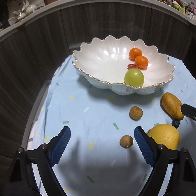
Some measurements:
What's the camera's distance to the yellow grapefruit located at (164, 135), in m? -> 0.103
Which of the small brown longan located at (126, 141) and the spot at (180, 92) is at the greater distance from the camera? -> spot at (180, 92)
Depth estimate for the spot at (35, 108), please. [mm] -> 753
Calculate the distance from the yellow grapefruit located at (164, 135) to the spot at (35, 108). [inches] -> 38.0
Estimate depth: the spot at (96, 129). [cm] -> 16.7
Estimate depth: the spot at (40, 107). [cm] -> 80.4
